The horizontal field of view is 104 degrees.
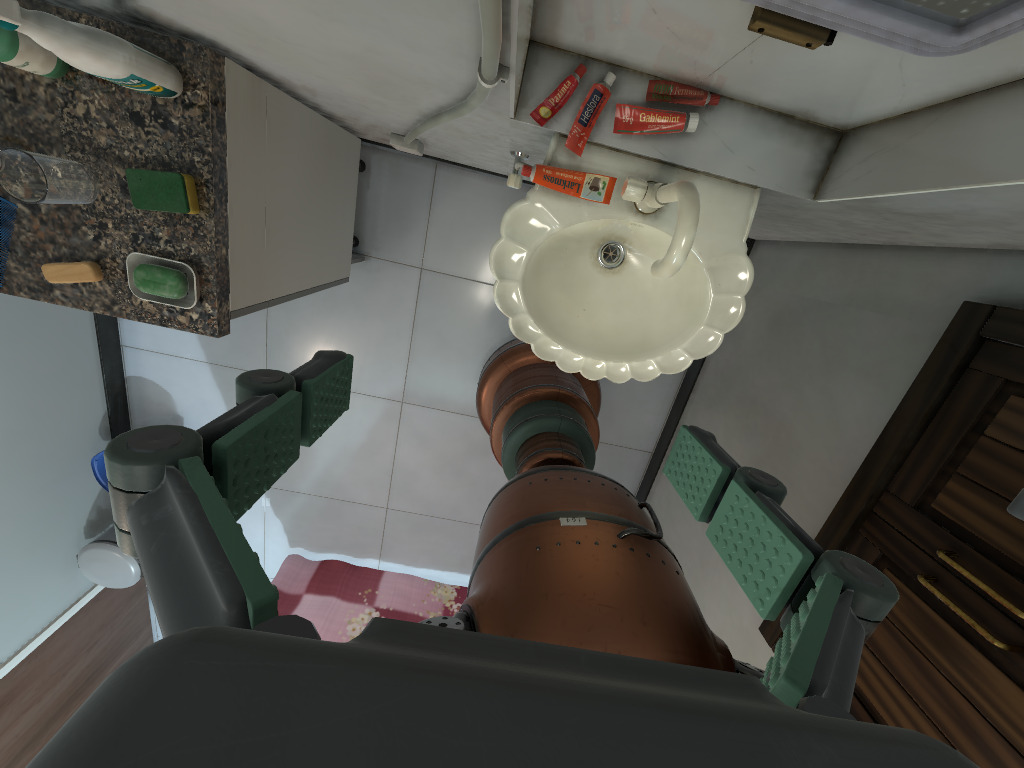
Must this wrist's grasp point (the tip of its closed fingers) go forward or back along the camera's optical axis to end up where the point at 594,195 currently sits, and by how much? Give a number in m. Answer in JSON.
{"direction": "forward", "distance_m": 0.569}

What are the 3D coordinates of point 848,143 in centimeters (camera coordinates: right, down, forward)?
(56.9, -40.6, 67.7)

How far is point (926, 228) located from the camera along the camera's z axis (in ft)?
2.418

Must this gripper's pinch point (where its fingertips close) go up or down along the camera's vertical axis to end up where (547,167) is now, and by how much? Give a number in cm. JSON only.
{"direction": "up", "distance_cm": 39.4}

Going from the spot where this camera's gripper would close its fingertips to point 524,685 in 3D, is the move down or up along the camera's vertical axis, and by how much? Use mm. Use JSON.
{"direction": "down", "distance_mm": 17}

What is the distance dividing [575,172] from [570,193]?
35mm

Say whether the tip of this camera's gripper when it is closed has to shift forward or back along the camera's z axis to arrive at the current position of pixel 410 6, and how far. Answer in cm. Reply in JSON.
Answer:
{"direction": "forward", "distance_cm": 21.5}

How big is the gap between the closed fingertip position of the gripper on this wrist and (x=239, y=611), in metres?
0.120

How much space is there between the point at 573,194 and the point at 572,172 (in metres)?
0.036

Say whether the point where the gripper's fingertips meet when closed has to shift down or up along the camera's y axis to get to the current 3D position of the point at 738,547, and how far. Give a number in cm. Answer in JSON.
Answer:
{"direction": "down", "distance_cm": 3.8}

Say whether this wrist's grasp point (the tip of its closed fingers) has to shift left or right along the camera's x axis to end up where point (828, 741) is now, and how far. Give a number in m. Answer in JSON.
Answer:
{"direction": "right", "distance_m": 0.031}

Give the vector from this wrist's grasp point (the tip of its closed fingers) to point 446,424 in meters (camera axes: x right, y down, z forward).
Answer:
(-0.307, 0.175, 1.697)

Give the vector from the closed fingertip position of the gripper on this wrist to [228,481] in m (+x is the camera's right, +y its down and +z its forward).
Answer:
(-0.069, 0.009, -0.076)

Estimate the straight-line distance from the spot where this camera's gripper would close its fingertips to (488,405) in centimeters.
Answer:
145.0

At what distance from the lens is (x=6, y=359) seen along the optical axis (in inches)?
52.17

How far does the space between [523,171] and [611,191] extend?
16.8 cm

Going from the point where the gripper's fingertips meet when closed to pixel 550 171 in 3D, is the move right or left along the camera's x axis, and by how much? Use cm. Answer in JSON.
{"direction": "right", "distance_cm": 6.6}

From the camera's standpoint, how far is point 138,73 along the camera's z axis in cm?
58.8

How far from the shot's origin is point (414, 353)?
68.59 inches

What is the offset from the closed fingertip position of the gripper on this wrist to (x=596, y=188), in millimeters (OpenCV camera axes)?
(153, -372, 566)
